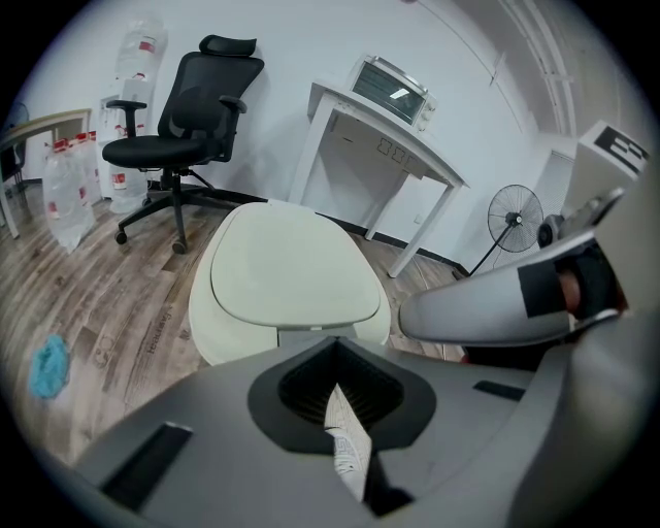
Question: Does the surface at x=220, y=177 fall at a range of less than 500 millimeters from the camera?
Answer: no

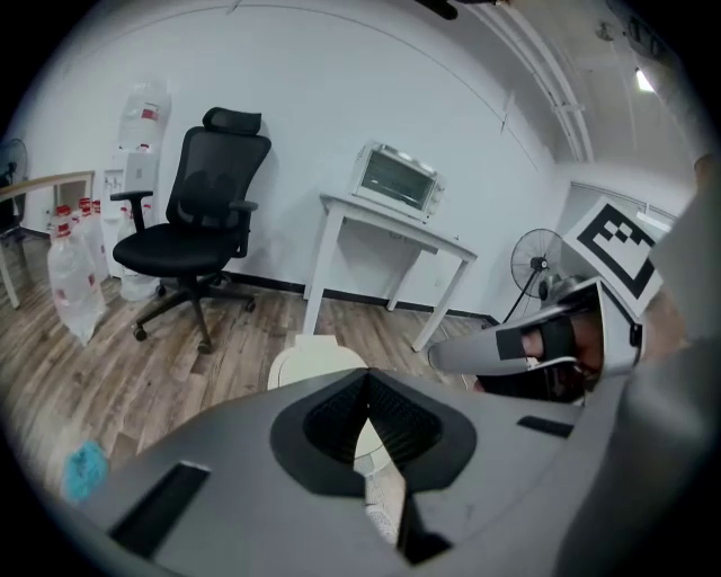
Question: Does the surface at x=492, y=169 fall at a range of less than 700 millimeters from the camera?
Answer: no

